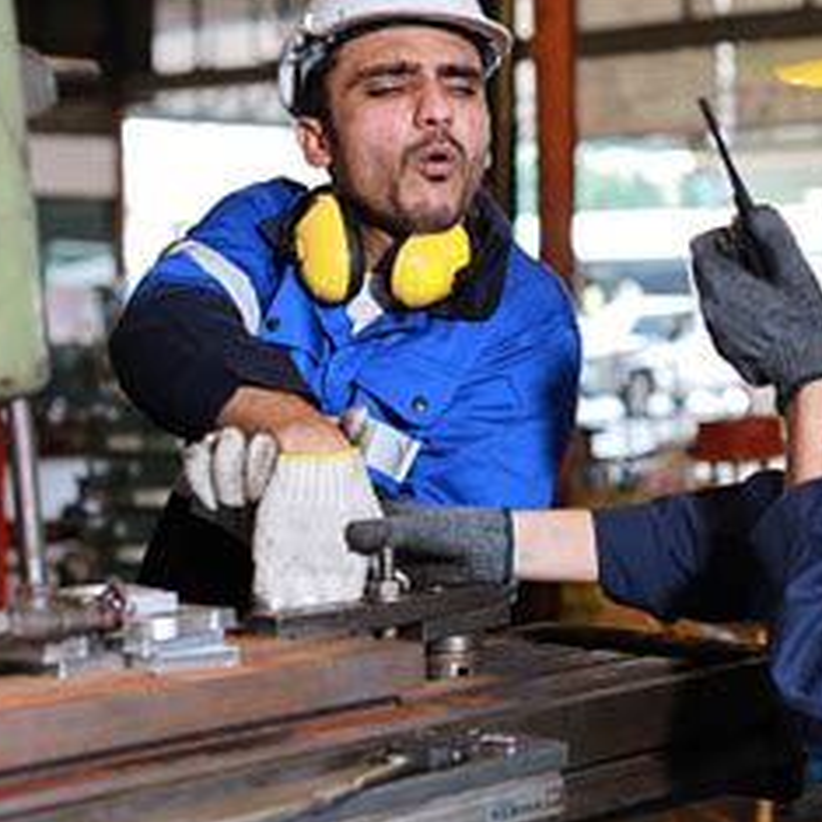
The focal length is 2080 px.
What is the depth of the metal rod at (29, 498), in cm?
263.3
